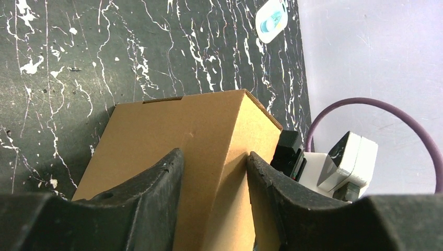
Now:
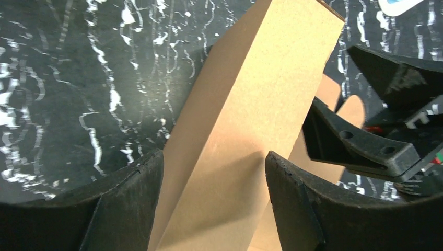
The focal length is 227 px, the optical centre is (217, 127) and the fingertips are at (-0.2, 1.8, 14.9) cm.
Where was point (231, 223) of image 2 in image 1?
out of view
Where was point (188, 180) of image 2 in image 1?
out of view
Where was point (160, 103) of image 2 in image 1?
[47, 157]
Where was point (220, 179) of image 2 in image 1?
out of view
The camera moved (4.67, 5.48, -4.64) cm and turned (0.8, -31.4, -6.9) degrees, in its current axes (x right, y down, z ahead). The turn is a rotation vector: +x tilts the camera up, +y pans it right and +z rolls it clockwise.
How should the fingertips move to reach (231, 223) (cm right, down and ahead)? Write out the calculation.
Match in image 1: out of view, so can't triangulate
Depth by eye ~ 15.0 cm
Right of the camera = (x - centre x) * depth / focal length = (231 - 217) * 15.0 / 227 = 0.9 cm
Down from the camera = (y - centre y) * depth / focal length = (223 - 127) * 15.0 / 227 = 6.3 cm
Offset = (right, down, depth) - fingertips = (0.9, 6.3, 15.0) - (-0.2, 1.8, 14.9) = (1.1, 4.5, 0.1) cm
Between the fingers? no
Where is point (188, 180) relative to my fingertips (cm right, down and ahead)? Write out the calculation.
Match in image 1: out of view, so can't triangulate
Depth by eye ~ 13.9 cm
Right of the camera = (x - centre x) * depth / focal length = (188 - 217) * 13.9 / 227 = -1.8 cm
Down from the camera = (y - centre y) * depth / focal length = (180 - 127) * 13.9 / 227 = 3.2 cm
Offset = (right, down, depth) - fingertips = (-1.8, 3.2, 13.9) - (-0.2, 1.8, 14.9) = (-1.6, 1.4, -1.0) cm
Between the fingers? yes
